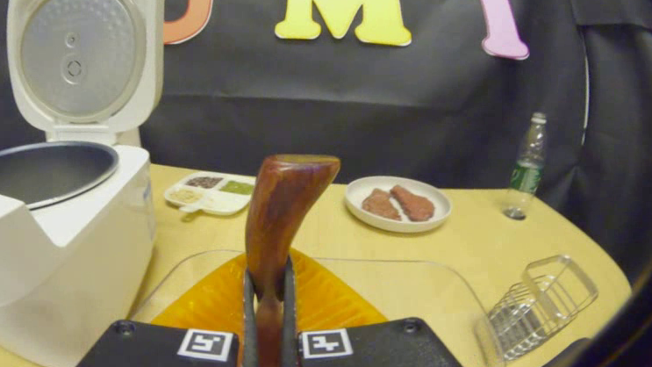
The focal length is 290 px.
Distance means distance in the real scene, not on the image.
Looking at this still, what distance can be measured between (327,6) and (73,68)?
613 millimetres

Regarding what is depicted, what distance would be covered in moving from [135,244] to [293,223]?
0.651ft

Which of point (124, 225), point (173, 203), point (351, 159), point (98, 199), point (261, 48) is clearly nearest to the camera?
point (98, 199)

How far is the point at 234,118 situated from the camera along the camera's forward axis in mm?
656

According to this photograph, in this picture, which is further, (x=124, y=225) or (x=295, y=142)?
(x=295, y=142)

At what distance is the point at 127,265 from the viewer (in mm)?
191

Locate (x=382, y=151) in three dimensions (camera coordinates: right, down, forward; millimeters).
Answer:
(149, -90, 720)

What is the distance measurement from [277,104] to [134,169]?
49.9 centimetres

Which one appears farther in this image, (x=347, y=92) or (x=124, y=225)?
(x=347, y=92)

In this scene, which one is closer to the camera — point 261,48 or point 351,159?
point 261,48

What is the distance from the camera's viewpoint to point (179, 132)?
25.18 inches

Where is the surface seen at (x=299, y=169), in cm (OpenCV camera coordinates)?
(-0.9, -0.6, 9.6)

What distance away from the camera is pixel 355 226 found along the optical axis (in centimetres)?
46.6

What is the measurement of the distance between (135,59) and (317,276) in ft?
0.911

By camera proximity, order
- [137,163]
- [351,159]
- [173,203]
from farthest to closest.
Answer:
[351,159] → [173,203] → [137,163]

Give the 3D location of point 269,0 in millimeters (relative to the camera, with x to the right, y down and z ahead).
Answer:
(-118, -519, 554)

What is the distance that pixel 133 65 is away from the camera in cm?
21.0

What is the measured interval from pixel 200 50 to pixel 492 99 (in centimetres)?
81.8

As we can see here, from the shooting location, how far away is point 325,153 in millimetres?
714

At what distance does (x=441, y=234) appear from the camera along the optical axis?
45.1 cm

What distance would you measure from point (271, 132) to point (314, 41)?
284 millimetres

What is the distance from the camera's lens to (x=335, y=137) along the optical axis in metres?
0.699

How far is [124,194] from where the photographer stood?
0.179 m
